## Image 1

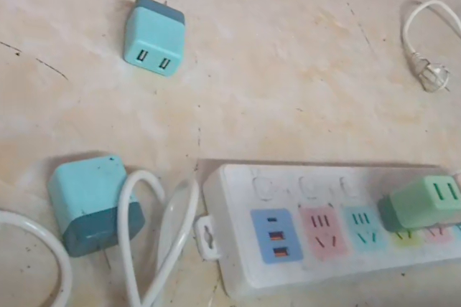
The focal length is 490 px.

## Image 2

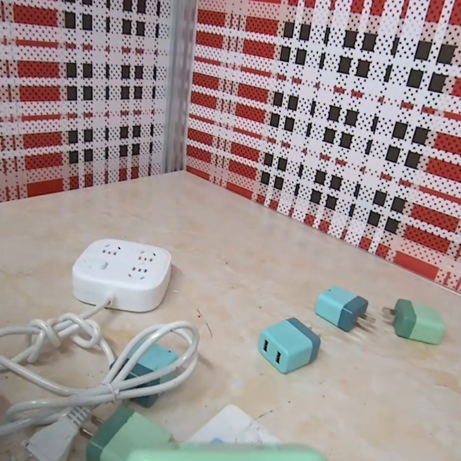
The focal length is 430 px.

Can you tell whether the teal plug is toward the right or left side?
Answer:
right
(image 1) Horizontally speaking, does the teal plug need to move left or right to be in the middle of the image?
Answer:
right
